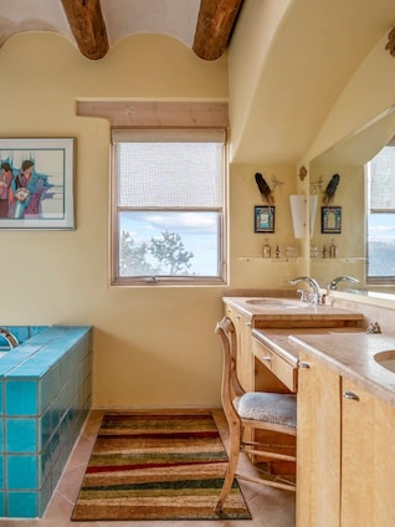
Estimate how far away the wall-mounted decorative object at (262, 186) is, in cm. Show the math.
Opposite edges: (256, 172), (272, 204)
True span ≈ 26.7 cm
Span in pixels = √((272 − 256)² + (204 − 172)²) = 36 px
Focal length ≈ 360 px
Depth = focal length × true span / span in pixels = 360 × 26.7 / 36 = 267.0 cm
